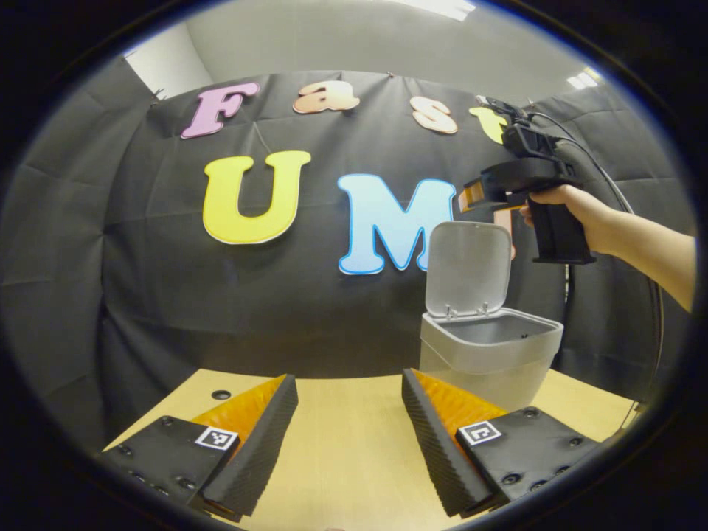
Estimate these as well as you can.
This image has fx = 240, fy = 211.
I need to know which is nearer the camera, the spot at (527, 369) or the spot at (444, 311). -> the spot at (527, 369)
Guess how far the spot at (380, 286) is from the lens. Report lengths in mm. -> 701 mm
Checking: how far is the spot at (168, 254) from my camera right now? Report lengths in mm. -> 613 mm
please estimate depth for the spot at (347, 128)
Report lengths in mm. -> 746 mm
